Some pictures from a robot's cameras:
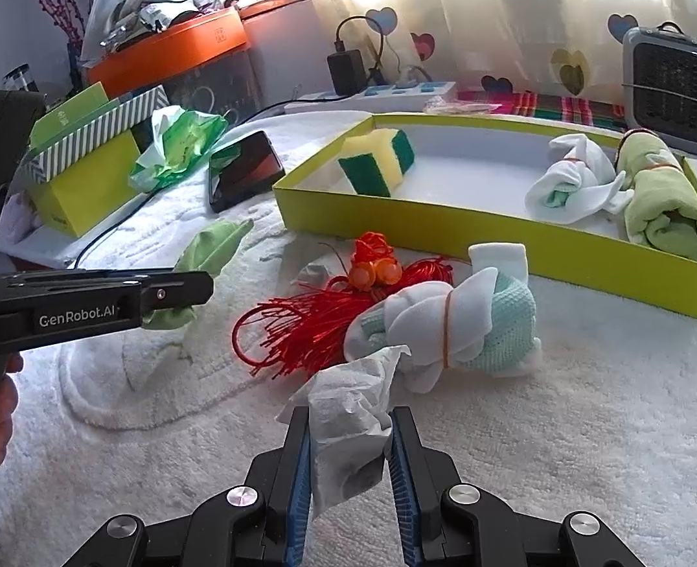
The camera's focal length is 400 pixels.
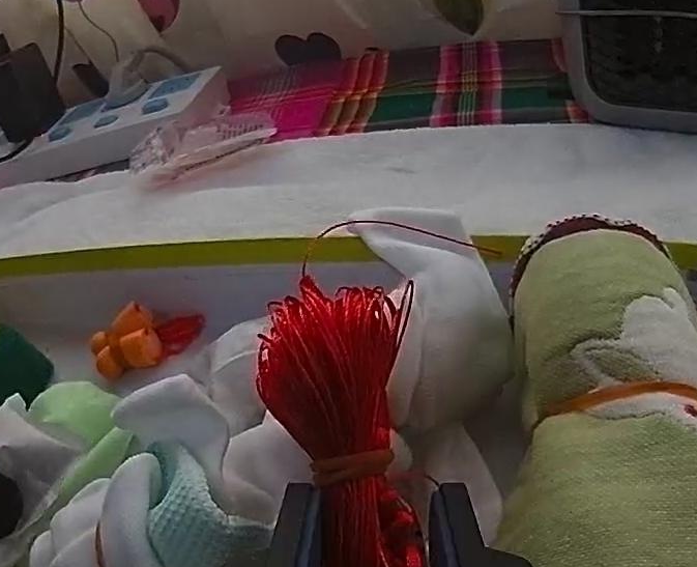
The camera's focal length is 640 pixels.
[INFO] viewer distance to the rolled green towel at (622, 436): 4.2 inches
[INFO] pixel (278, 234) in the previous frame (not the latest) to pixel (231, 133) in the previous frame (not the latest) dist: 12.3 inches
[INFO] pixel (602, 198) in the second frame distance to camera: 9.5 inches
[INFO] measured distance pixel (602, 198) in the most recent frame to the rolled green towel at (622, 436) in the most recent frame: 6.2 inches
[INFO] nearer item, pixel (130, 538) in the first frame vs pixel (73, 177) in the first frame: Pixel (130, 538) in the first frame
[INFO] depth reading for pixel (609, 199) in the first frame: 7.1 inches
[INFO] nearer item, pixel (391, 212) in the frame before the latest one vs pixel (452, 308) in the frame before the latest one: Pixel (452, 308) in the frame before the latest one
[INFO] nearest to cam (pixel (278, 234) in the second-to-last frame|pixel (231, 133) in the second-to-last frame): Pixel (278, 234) in the second-to-last frame
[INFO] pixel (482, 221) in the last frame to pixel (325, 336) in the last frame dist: 5.4 inches
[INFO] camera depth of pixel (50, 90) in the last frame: 17.2 inches
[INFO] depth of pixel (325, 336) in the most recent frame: 4.9 inches
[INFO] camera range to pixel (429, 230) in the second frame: 6.6 inches
